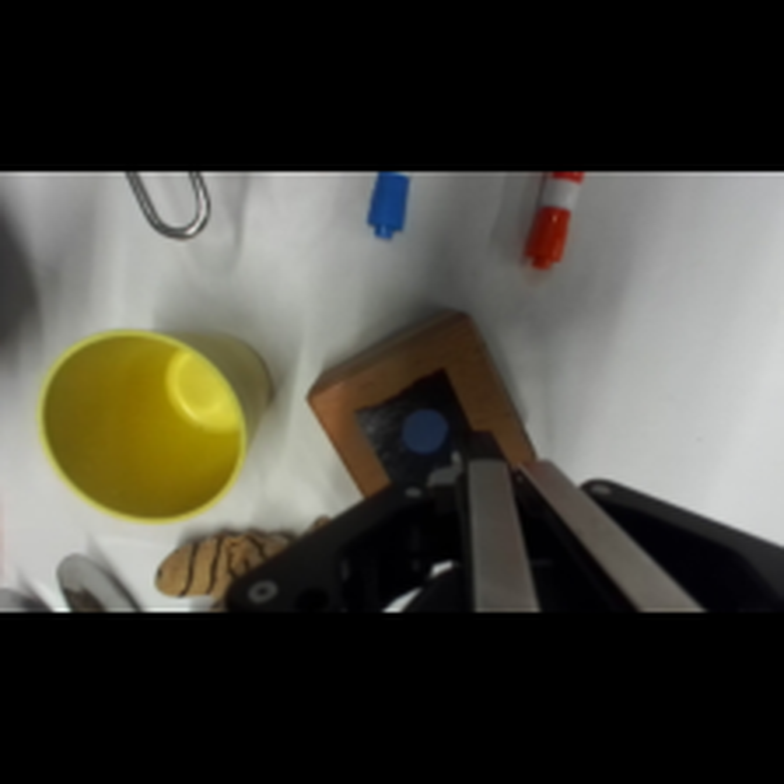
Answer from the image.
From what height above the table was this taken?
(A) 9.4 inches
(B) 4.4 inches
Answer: (A) 9.4 inches
